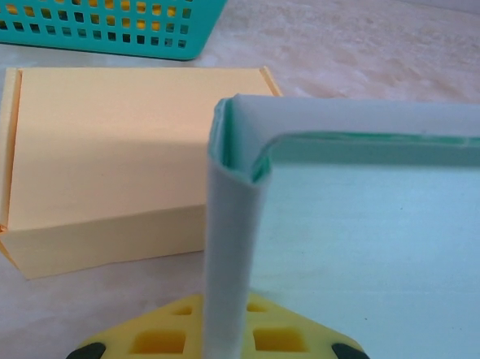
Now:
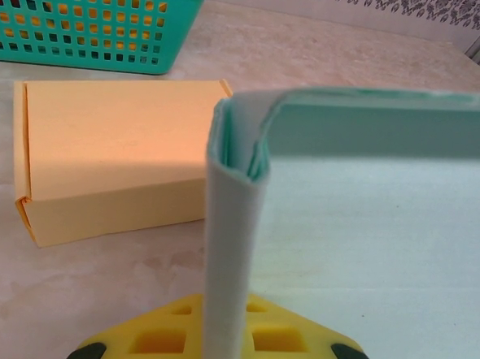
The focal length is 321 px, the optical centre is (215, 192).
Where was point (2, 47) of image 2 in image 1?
[5, 27]
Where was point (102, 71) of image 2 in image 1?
[120, 56]
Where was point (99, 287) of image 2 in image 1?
hidden
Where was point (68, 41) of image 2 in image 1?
[81, 19]
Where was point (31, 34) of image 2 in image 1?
[37, 11]
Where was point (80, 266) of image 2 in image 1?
[75, 306]
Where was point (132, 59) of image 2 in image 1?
[155, 42]
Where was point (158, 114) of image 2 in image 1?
[181, 112]
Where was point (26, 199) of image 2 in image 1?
[1, 227]
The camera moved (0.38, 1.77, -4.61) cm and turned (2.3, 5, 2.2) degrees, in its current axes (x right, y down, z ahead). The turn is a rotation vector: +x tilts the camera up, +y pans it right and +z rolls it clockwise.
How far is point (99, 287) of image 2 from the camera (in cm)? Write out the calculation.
Same point in image 1: hidden, so can't triangulate
Depth by eye: about 17.6 cm
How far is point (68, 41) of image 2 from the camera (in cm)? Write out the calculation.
Same point in image 1: (81, 19)
Lens distortion: small
Without the rotation = (81, 19) rotated by (-2.3, -5, -2.2) degrees = (43, 34)
Shift in x = 43 - 68 = -25 px
Pixels from centre = 43 - 215 = -172 px
Depth = (focal length * move right - pixels from centre * move ahead) / shift = (321 * 0.38 - (-172) * (-4.61)) / (-25) = (121.98 - 792.92) / (-25) = -670.94 / (-25) = 26.8 cm
